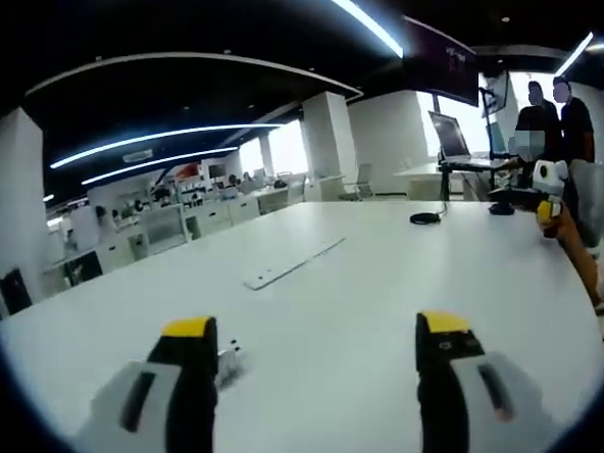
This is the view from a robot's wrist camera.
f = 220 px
depth of the spot at x=253, y=101 = 13 feet
the spot at x=149, y=187 camera depth = 16 feet
sensor-to-spot at x=405, y=142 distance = 14 feet
the spot at x=261, y=216/the spot at x=360, y=315 closer to camera = the spot at x=360, y=315
estimated depth of the spot at x=449, y=106 = 10 feet
the spot at x=347, y=46 depth value = 8 feet
estimated 3D distance, the spot at x=253, y=101 to the spot at x=449, y=106 = 14 feet
